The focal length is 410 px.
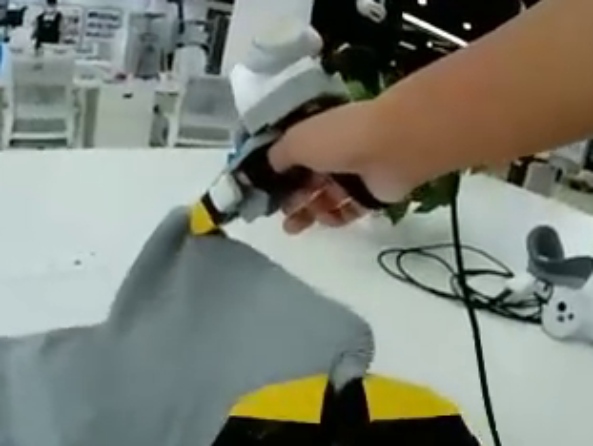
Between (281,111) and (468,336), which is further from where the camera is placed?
(468,336)

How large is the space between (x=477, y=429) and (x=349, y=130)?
31.4 cm

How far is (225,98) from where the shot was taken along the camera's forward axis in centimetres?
292.7

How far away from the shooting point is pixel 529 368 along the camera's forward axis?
0.430 metres

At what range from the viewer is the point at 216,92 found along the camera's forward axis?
2870 millimetres

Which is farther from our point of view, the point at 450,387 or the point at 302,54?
the point at 450,387

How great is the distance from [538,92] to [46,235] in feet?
2.103

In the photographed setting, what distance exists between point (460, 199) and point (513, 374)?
87.8 centimetres

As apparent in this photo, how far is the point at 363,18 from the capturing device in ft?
5.086

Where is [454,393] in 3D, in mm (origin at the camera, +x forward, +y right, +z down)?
(387, 164, 189)

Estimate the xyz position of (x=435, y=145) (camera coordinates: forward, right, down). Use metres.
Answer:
(0.215, 0.078, -0.043)

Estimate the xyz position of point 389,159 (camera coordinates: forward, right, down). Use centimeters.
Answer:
(24.3, 5.7, -3.9)

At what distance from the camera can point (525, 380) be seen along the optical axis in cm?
40.7

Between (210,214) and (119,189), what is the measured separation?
20.67 inches

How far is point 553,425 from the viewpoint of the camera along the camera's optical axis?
330 millimetres

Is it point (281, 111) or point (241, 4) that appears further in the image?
point (241, 4)

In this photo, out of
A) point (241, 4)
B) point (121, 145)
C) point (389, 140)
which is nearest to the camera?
point (389, 140)

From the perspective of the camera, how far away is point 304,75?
0.925ft

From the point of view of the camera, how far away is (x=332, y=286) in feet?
1.899

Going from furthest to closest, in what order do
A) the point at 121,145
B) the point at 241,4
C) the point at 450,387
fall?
the point at 241,4 → the point at 121,145 → the point at 450,387

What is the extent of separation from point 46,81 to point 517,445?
9.836 ft

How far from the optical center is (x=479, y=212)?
1.103 meters

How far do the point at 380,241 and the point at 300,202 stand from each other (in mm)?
467
